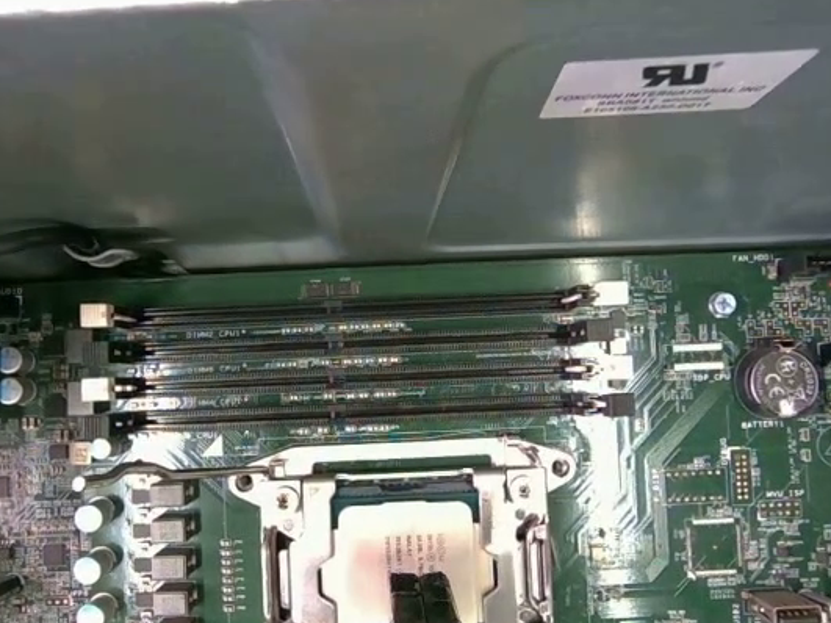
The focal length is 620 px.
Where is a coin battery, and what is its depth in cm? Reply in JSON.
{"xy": [775, 378], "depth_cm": 18.0}
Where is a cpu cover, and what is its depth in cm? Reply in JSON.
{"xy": [285, 548], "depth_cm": 18.1}
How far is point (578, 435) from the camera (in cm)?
18.5
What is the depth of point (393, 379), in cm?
18.5
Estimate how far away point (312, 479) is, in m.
0.18
